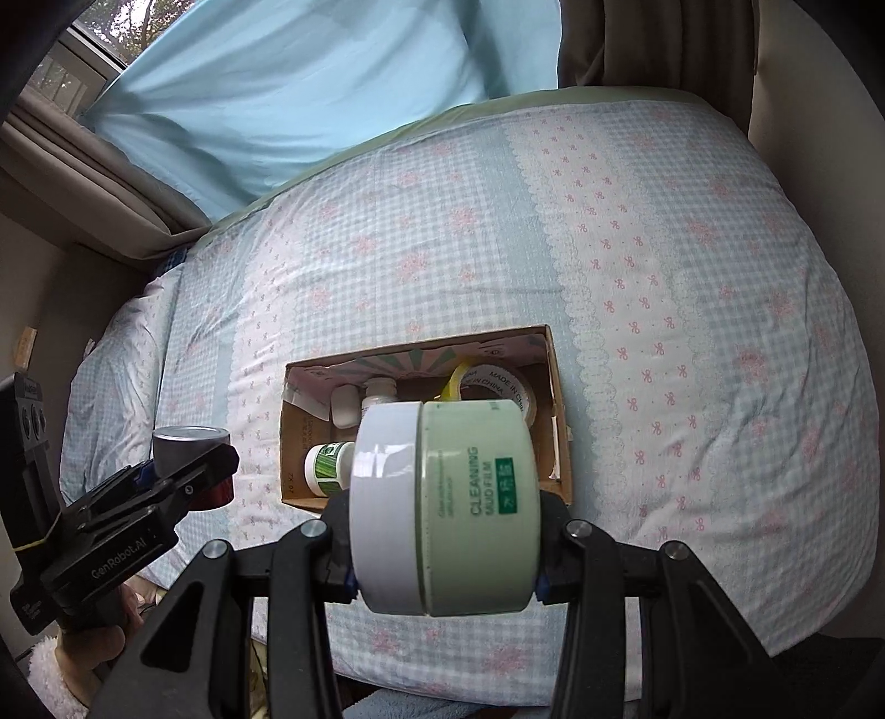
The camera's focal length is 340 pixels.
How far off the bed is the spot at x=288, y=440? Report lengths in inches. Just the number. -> 3.4
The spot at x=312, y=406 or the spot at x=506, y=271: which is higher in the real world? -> spot at x=312, y=406
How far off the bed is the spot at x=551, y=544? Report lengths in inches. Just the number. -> 11.9
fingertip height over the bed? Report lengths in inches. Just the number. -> 10.3
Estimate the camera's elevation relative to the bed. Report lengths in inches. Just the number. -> 15.3
